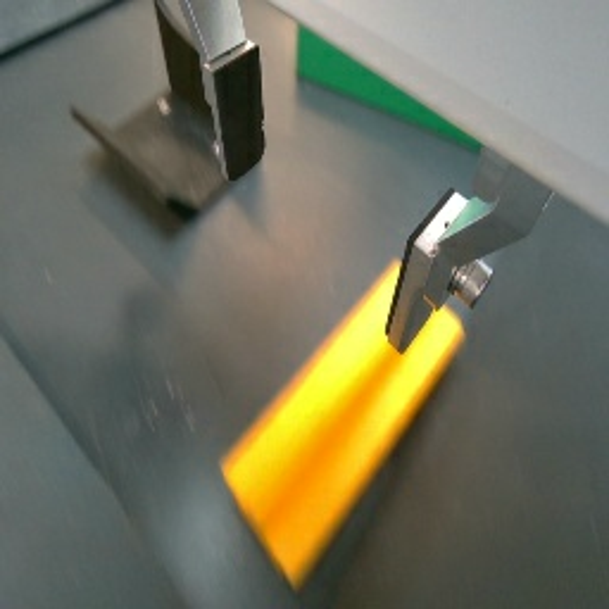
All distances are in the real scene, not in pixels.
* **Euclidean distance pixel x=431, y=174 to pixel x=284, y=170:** 5 inches
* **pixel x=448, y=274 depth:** 4 inches
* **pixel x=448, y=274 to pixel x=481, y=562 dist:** 4 inches
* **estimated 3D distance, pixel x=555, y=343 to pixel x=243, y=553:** 7 inches
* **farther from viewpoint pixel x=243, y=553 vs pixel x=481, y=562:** pixel x=243, y=553
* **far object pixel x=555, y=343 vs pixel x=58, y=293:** pixel x=58, y=293
